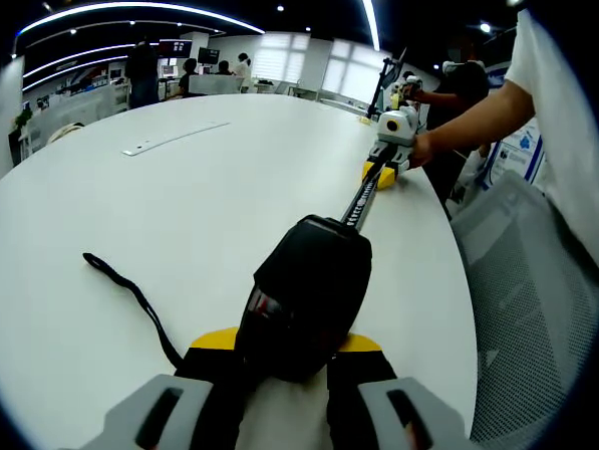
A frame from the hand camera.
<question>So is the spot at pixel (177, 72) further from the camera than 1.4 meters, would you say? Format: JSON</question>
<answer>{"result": true}</answer>
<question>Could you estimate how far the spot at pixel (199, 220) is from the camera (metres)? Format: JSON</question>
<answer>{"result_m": 0.195}</answer>
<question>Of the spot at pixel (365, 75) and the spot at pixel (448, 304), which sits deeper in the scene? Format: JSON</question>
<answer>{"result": "spot at pixel (365, 75)"}</answer>
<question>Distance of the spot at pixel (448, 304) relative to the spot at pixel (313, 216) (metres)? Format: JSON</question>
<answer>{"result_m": 0.207}</answer>
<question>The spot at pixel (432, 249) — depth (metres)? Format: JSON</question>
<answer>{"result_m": 0.258}</answer>
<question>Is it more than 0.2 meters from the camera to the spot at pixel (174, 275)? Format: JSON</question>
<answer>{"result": false}</answer>
